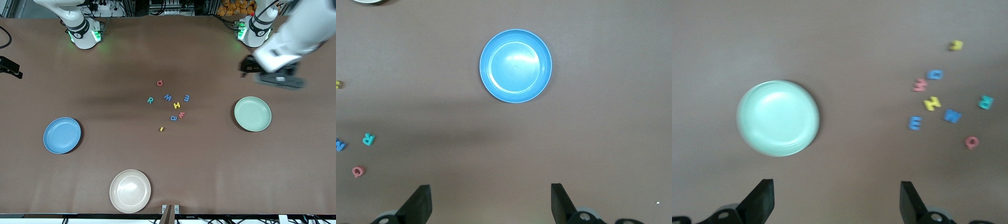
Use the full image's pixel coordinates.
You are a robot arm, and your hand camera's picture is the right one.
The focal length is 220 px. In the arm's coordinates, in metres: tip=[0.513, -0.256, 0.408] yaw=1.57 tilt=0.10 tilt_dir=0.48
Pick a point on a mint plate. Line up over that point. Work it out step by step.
Mint plate: pixel (777, 118)
Going straight down, the gripper lands at: (839, 106)
Gap right in the picture ≈ -0.166 m
Gap up in the picture ≈ -0.026 m
Picture right, in the arm's axes = (cos(yaw), sin(yaw)) = (cos(1.57), sin(1.57)) = (0.001, 1.000)
Picture up, in the arm's axes = (-sin(yaw), cos(yaw)) = (-1.000, 0.001)
Move = gap right × picture right + gap up × picture up = -0.166 × (0.001, 1.000) + (-0.026) × (-1.000, 0.001) = (0.026, -0.166) m
Goal = tip + move = (0.513, -0.256) + (0.026, -0.166) = (0.539, -0.422) m
Length of the move = √(0.026² + (-0.166)²) = 0.168 m
Already lined up (within 0.02 m)? 0.168 ≥ 0.02, so no
